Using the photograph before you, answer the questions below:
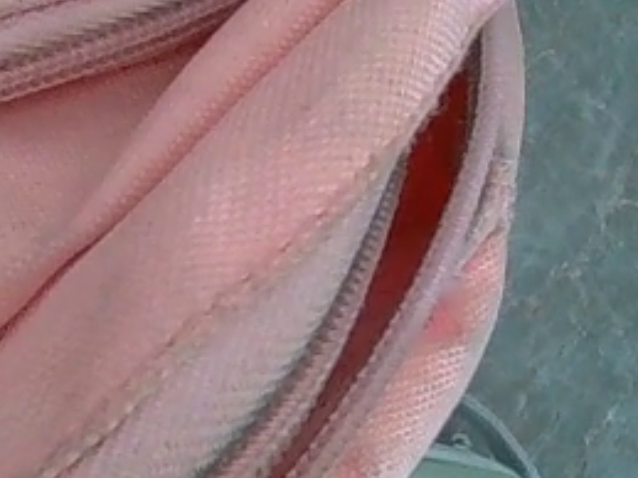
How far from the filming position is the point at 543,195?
0.346 metres

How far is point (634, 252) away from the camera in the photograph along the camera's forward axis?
37.4cm

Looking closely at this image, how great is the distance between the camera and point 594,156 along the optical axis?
0.365 m

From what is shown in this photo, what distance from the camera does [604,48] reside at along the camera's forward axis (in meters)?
0.373
